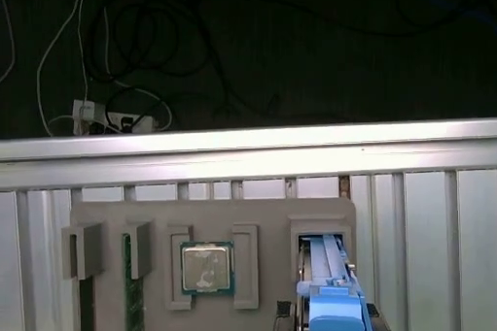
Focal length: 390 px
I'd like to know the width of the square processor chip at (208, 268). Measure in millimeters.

37 millimeters

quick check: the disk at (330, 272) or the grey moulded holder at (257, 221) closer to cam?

the disk

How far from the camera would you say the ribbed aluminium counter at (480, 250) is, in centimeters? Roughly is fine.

29 centimeters

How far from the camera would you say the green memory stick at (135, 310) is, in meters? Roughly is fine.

0.27 meters

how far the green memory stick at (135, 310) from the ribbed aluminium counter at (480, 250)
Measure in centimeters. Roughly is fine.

26 centimeters

